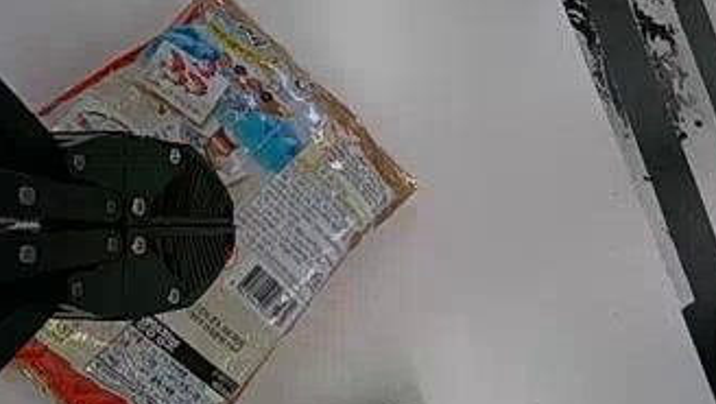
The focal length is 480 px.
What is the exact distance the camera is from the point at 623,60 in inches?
76.09

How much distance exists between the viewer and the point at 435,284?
331 mm

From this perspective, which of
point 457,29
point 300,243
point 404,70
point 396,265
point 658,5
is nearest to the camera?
point 300,243

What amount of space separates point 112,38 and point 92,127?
87 mm

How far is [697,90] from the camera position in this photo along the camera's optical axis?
2.17 m

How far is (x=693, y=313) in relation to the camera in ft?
5.61

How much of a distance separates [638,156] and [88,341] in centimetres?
202.3

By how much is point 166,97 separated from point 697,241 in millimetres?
2193

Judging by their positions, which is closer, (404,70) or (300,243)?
(300,243)

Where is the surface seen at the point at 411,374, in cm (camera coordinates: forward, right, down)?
(30.3, 3.5, 11.3)

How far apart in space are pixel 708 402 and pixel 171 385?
49.2cm

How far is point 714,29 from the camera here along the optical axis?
2.42 meters

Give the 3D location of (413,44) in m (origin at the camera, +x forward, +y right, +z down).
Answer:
(0.382, 0.045, -0.125)

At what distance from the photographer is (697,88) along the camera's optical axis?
2.17 metres

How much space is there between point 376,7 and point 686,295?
189.5cm

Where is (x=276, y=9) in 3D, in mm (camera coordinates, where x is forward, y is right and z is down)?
(333, -56, -131)

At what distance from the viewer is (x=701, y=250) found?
184.3 centimetres

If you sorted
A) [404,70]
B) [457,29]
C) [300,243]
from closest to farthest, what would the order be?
[300,243] → [404,70] → [457,29]

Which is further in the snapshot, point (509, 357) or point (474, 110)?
point (474, 110)

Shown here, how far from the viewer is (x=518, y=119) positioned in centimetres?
41.5

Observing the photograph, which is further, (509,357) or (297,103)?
(509,357)

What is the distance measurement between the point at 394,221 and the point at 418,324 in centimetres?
7.2

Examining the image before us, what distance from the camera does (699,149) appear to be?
2.04 metres
